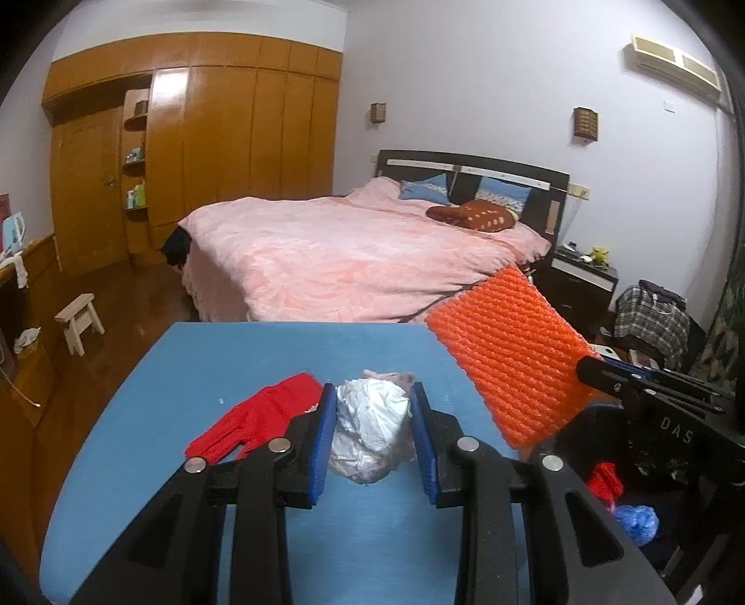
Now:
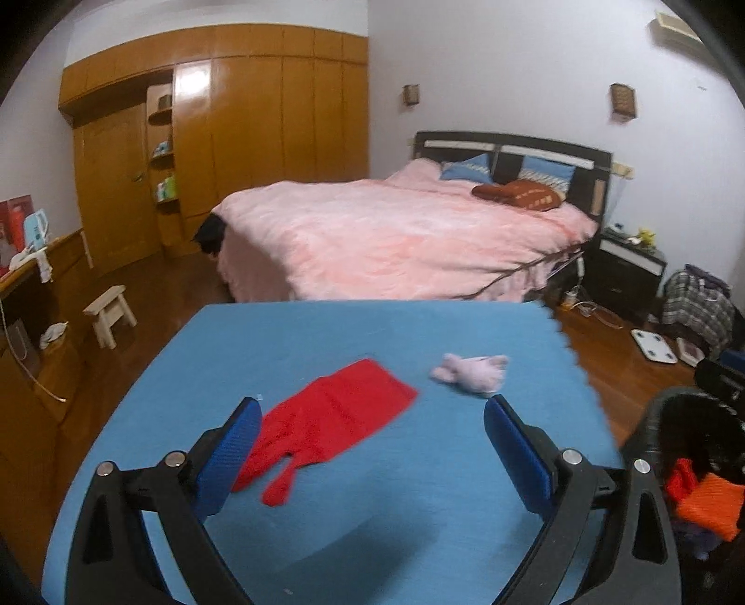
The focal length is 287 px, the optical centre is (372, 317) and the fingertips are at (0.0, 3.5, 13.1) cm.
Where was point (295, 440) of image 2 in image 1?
[247, 432]
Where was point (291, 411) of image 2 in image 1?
[244, 411]
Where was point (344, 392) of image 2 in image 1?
[285, 398]
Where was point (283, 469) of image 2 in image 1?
[238, 453]
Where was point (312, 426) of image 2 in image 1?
[260, 423]
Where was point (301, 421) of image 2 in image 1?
[252, 418]
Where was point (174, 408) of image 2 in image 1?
[153, 411]
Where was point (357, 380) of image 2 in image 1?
[295, 390]
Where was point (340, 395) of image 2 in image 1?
[281, 401]
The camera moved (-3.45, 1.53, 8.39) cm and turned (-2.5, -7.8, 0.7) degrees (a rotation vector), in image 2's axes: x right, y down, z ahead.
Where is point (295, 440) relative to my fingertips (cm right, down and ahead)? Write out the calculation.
Match in image 1: (247, 432)
Lens distortion: too large to triangulate
Estimated depth ≈ 22.0 cm
Right of the camera ≈ -6.5 cm
Down from the camera ≈ 10.4 cm
From the fingertips = (right, down, depth) - fingertips = (-6.5, 10.4, 22.0) - (0.0, 3.5, 13.1) = (-6.5, 6.9, 8.9) cm
Between the fingers? no
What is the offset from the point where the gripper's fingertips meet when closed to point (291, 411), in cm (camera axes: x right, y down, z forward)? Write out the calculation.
Match in image 1: (244, 411)
Lens distortion: too large to triangulate
Estimated depth ≈ 24.7 cm
Right of the camera ≈ -7.5 cm
Down from the camera ≈ 8.7 cm
From the fingertips = (right, down, depth) - fingertips = (-7.5, 8.7, 24.7) - (0.0, 3.5, 13.1) = (-7.5, 5.2, 11.6) cm
Between the fingers? no
